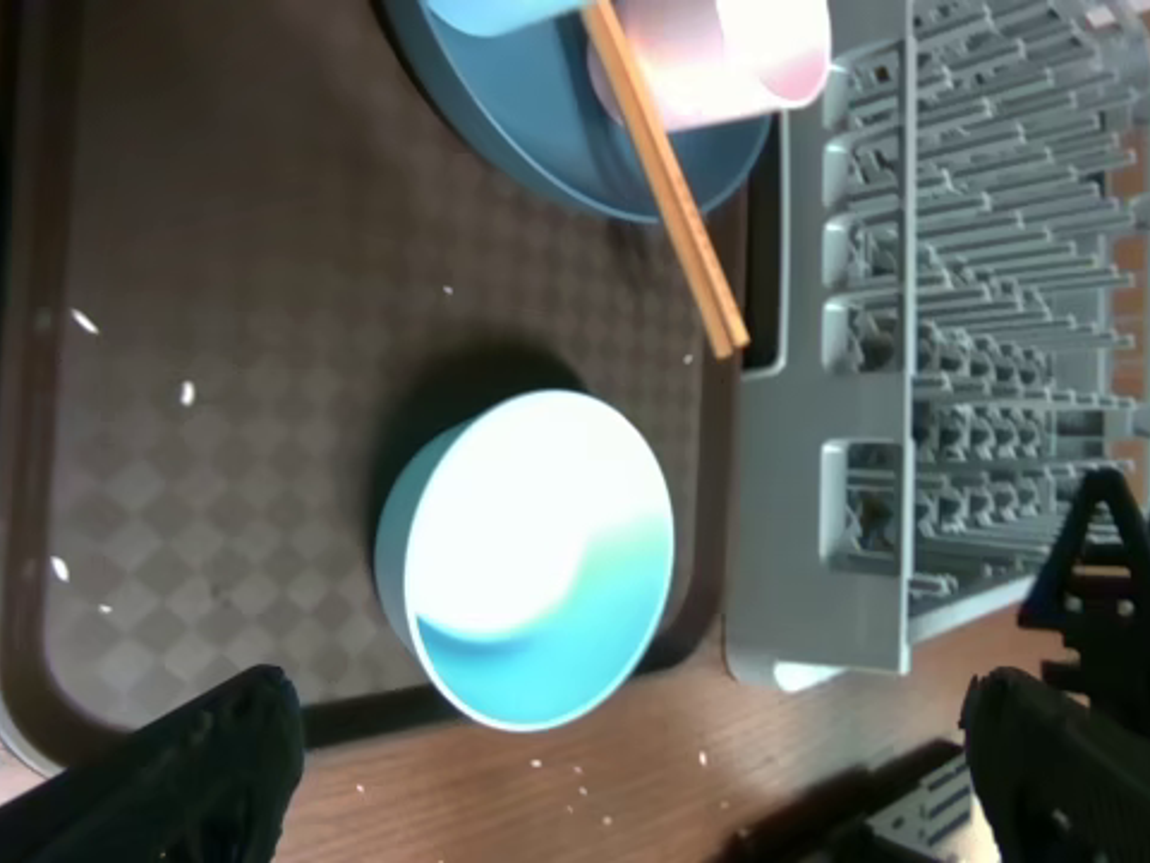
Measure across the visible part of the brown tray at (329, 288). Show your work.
Actual size ≈ 29.7 cm
Edge pixels: (3, 378), (728, 401)
Apparent size = sqrt((728 - 3)^2 + (401 - 378)^2) = 725 px
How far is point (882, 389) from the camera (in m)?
0.364
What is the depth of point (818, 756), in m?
0.495
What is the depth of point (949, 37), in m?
0.487
